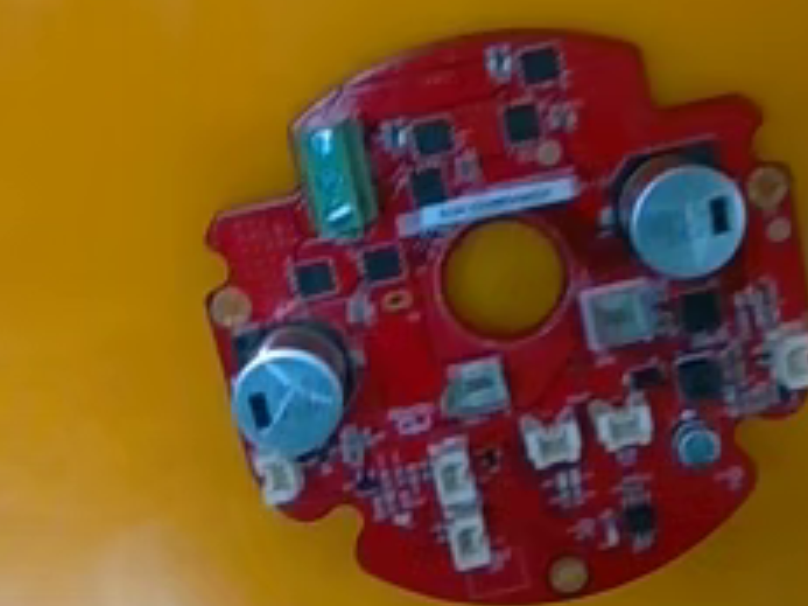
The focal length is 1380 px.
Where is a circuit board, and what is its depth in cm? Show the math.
Position in the image: (683, 292)
Endpoints: (228, 391), (798, 248)
Size in pixels = sqrt((798 - 228)^2 + (391 - 248)^2) = 588 px
Actual size ≈ 8.9 cm
Depth = focal length * actual size / size in pixels = 1380 * 8.9 / 588 = 20.9 cm
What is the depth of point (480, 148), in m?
0.21
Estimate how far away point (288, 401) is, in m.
0.20
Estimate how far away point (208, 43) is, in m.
0.20
